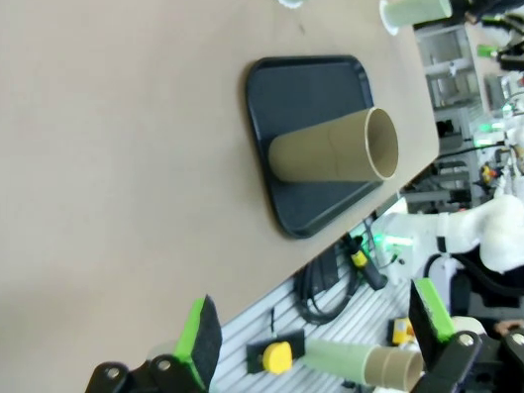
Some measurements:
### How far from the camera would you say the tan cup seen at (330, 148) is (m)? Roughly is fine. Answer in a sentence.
Along the camera's viewing axis, the tan cup seen at (330, 148) is 0.41 metres out.

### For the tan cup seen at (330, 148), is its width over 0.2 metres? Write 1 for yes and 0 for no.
0

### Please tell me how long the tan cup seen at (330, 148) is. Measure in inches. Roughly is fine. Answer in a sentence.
At full length, the tan cup seen at (330, 148) measures close to 7 inches.

